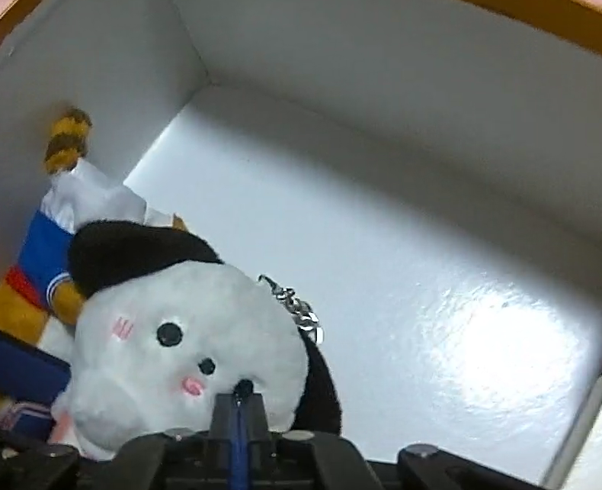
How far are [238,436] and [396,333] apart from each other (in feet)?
0.365

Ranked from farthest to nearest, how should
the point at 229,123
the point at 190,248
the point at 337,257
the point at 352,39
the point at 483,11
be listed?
the point at 229,123
the point at 337,257
the point at 352,39
the point at 190,248
the point at 483,11

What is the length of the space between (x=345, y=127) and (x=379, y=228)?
0.052m

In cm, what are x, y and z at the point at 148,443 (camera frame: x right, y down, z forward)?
(-2.7, 3.5, 9.5)

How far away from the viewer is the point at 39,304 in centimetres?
18.0

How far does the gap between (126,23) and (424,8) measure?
0.411 ft

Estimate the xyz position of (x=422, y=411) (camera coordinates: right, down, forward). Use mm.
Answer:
(45, 59, 197)

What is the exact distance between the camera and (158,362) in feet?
0.475

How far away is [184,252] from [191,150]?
10.5 cm

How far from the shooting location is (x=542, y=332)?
201mm

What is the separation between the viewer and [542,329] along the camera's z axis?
7.93 inches

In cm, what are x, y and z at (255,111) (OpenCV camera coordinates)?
(-2.1, -6.3, 26.4)

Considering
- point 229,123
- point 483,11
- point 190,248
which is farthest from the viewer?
point 229,123

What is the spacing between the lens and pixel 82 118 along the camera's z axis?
0.708 feet

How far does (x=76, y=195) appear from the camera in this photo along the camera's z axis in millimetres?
193

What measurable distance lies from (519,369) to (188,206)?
6.02 inches

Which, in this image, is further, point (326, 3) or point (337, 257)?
point (337, 257)

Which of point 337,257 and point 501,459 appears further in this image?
point 337,257

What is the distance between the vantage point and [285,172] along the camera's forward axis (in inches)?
9.77

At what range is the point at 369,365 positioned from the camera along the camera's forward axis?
207 millimetres

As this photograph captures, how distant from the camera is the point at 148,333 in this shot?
0.488ft

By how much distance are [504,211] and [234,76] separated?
0.140 metres

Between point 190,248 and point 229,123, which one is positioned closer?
point 190,248
